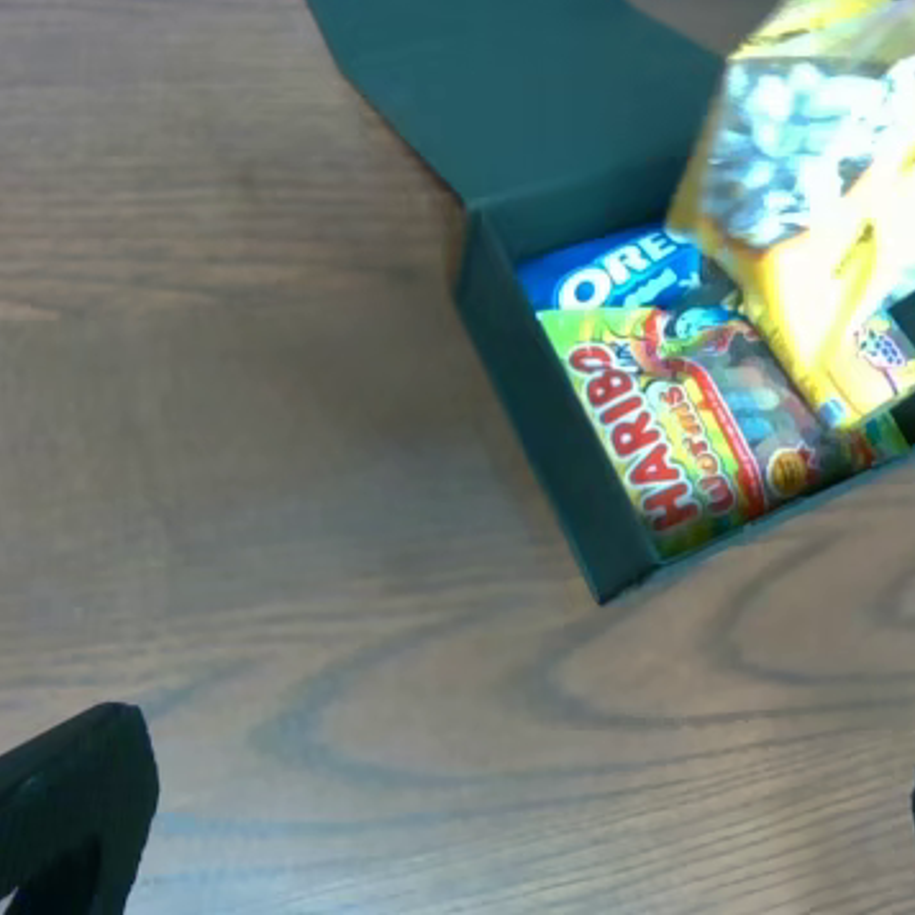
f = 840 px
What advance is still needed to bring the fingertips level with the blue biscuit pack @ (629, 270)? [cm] Along the tool axis, the blue biscuit pack @ (629, 270) sits beyond the tool tip by 36.7 centimetres.
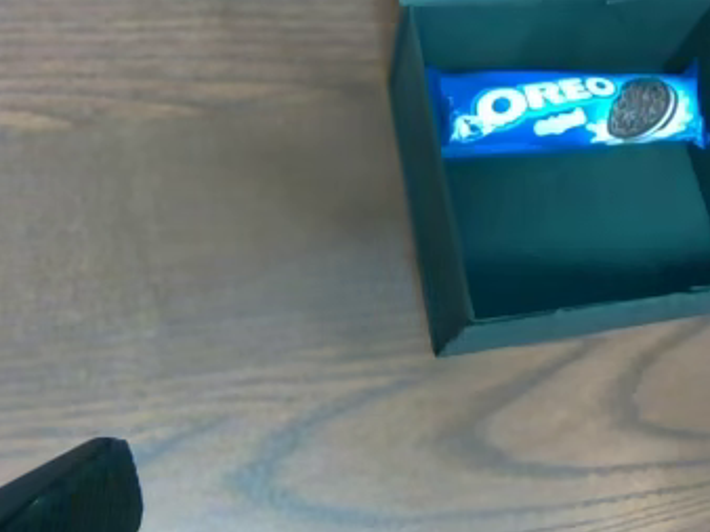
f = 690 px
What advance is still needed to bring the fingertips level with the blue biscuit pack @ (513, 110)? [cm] Along the tool axis, the blue biscuit pack @ (513, 110) sits beyond the tool tip by 32.5 centimetres.
